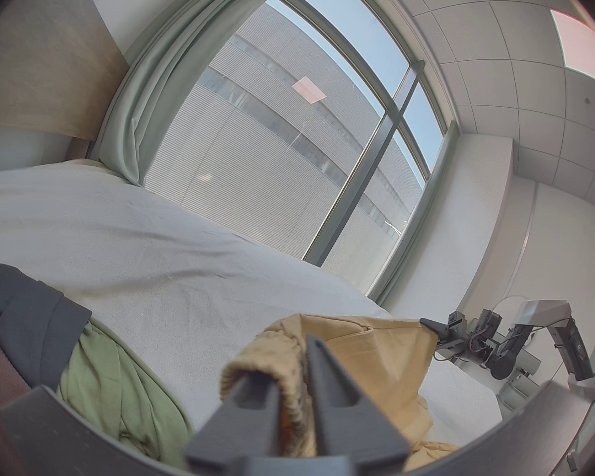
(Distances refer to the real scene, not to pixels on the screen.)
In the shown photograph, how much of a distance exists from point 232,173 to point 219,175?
0.267ft

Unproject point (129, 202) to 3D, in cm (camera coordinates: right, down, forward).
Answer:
(-53.8, -11.7, 45.2)

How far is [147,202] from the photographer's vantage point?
1.831 feet

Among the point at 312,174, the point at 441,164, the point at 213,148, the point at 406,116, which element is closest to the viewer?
the point at 213,148

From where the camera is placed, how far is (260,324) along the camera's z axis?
336 mm

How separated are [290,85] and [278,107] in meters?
0.20

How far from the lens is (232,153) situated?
102.0cm

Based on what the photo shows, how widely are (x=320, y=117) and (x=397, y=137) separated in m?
0.91

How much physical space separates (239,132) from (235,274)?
3.005 ft

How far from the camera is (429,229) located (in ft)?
6.05

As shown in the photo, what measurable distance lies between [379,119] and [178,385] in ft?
6.68

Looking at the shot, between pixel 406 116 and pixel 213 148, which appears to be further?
pixel 406 116

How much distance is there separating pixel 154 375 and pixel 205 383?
6.6cm

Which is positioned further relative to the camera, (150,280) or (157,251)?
(157,251)

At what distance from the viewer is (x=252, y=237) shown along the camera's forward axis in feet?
4.09

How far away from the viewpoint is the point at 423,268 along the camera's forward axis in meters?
1.77

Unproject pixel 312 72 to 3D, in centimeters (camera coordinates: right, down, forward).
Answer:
(11.9, -119.3, 105.1)

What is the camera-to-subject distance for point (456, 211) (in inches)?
65.79

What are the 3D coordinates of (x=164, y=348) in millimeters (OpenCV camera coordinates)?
(-157, 131, 165)

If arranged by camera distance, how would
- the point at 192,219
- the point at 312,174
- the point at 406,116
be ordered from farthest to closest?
the point at 406,116 > the point at 312,174 > the point at 192,219

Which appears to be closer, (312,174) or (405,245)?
(312,174)

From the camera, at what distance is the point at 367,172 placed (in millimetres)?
1409

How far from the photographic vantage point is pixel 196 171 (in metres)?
0.95
